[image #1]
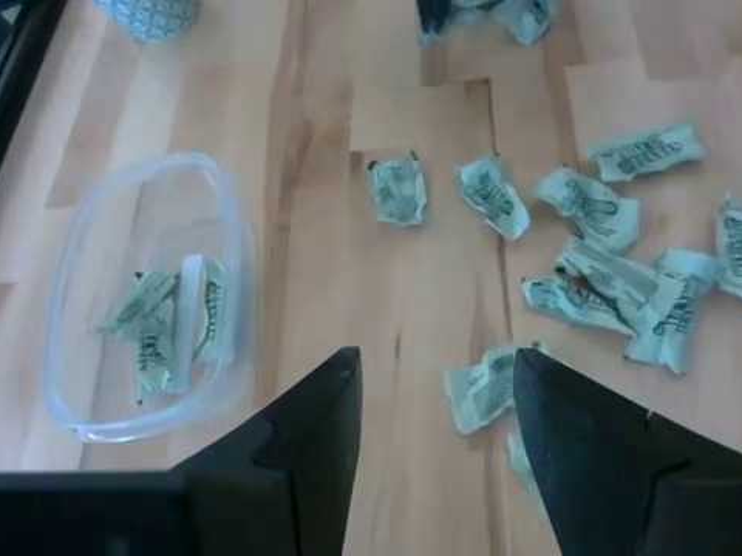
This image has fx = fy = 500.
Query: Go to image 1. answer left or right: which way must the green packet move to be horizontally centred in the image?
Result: Left
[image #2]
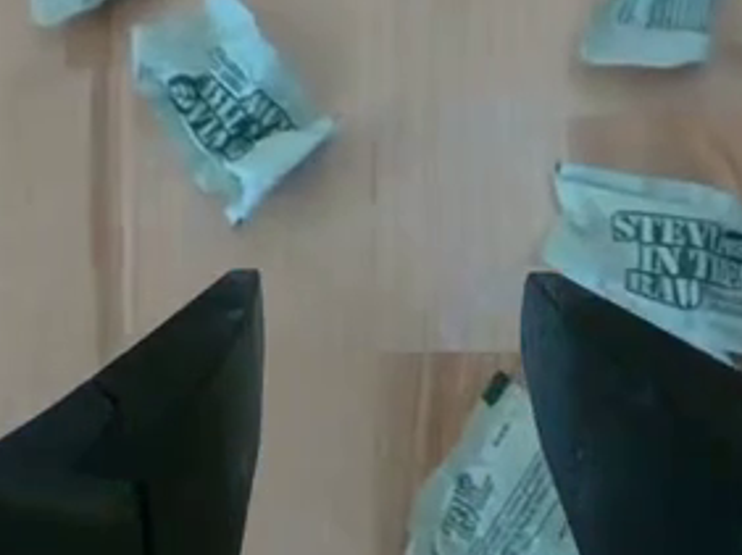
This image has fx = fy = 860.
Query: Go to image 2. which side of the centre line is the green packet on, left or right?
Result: Left
